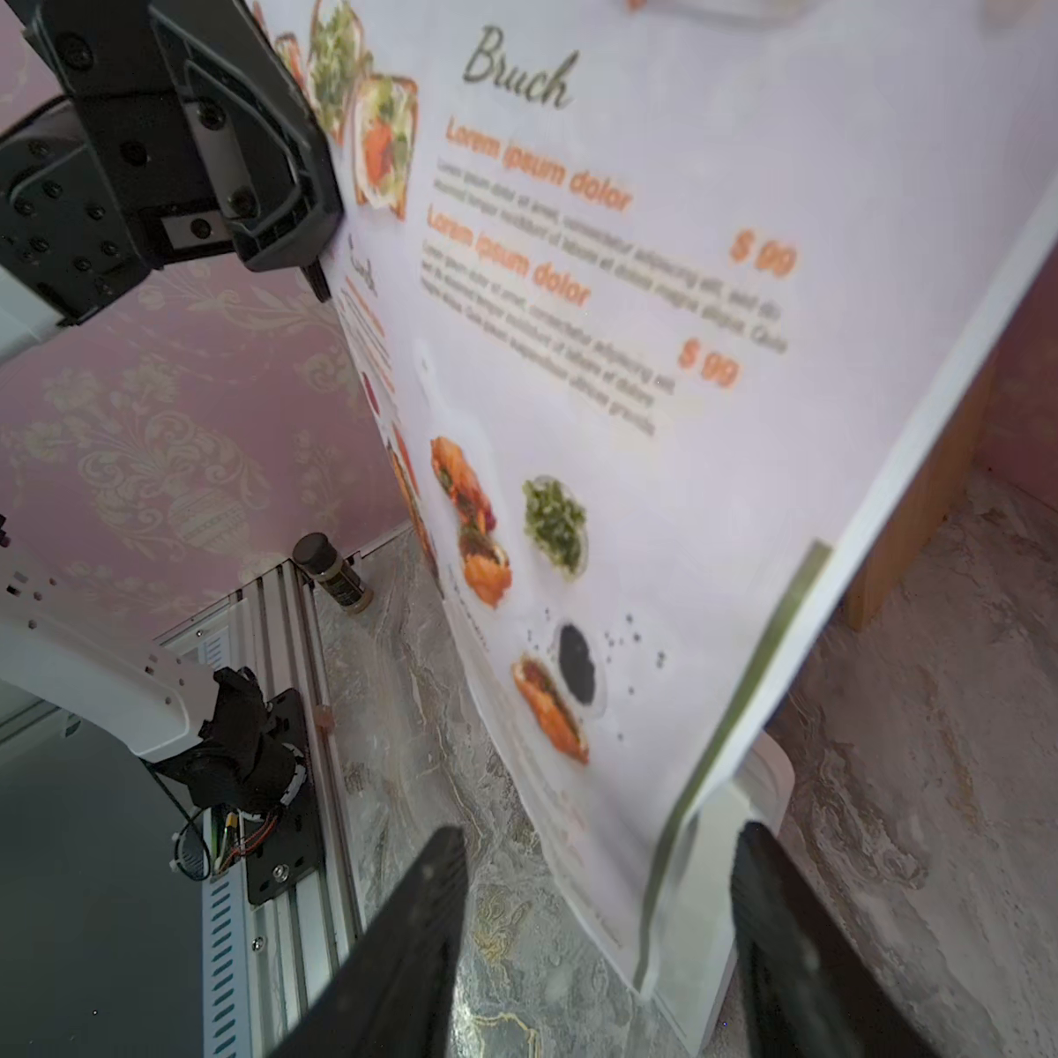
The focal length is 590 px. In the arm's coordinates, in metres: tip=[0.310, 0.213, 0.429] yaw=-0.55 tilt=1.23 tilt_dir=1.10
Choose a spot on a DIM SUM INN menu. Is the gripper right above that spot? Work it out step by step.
DIM SUM INN menu: at (699, 229)
Going straight down, the gripper lands at: (627, 902)
Error right in the image ≈ 0.029 m
Error up in the image ≈ 0.037 m
Image right, in the arm's axes = (cos(yaw), sin(yaw)) = (cos(-0.55), sin(-0.55)) = (0.853, -0.523)
Image up, in the arm's axes = (-sin(yaw), cos(yaw)) = (0.523, 0.853)
Move = error right × image right + error up × image up = 0.029 × (0.853, -0.523) + 0.037 × (0.523, 0.853) = (0.044, 0.016) m
New position = tip + move = (0.310, 0.213) + (0.044, 0.016) = (0.354, 0.229) m
Length of the move = √(0.044² + 0.016²) = 0.047 m
Lined up (within 0.02 m)? 0.047 ≥ 0.02, so no
